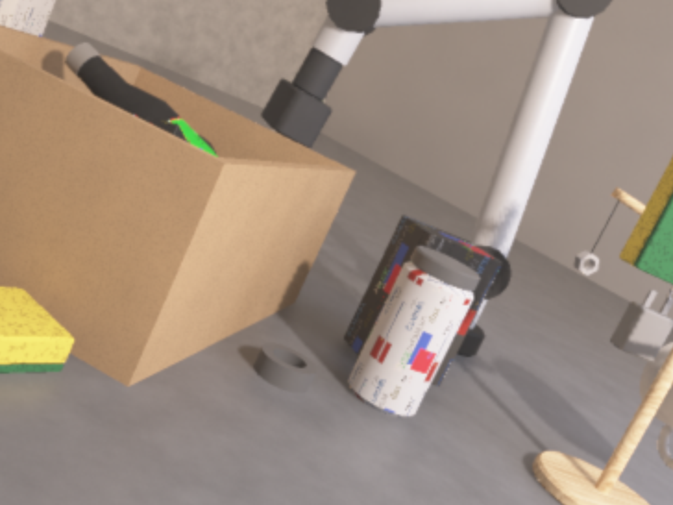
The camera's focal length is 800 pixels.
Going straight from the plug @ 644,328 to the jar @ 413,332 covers 251 mm.
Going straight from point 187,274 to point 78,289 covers 77 mm.
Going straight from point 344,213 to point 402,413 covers 1121 mm.
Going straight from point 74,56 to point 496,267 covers 472 mm.
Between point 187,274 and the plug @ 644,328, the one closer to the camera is point 187,274.
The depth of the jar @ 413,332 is 707 mm.
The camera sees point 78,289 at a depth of 559 mm.
